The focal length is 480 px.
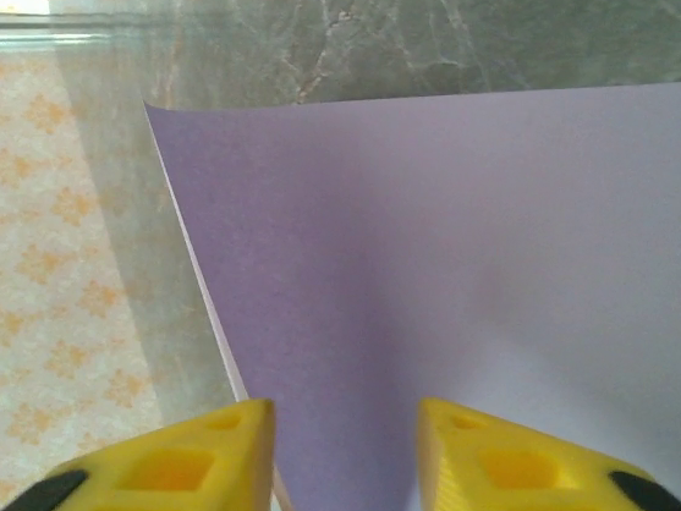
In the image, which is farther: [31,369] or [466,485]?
[31,369]

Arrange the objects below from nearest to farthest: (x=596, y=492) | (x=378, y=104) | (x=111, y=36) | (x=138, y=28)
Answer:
(x=596, y=492) < (x=378, y=104) < (x=138, y=28) < (x=111, y=36)

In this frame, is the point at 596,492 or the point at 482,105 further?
the point at 482,105

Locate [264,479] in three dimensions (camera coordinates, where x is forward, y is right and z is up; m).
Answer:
(0.089, -0.014, -0.041)

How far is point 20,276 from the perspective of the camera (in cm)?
66.3

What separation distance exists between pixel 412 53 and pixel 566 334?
0.225 feet

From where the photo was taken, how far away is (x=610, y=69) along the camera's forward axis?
0.073m

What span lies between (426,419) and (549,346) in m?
0.028

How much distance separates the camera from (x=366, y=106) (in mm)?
123

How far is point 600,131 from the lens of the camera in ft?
0.252

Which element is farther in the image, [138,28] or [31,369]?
[31,369]

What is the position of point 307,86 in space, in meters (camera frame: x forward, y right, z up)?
(0.147, -0.010, 0.053)

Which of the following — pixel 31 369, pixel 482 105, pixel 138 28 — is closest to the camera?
pixel 482 105

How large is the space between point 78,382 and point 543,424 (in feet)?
2.439

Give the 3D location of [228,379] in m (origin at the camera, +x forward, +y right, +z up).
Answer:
(0.321, -0.075, -0.083)

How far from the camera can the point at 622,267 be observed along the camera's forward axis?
0.079 m

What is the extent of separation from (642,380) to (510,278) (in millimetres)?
29

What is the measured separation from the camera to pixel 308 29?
0.138m

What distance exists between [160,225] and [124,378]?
0.446m

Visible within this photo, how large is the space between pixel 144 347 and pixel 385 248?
60.8 centimetres

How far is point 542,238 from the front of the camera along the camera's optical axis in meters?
0.090

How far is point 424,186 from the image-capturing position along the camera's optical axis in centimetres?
11.0

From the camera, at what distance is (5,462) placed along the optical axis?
2.115 feet
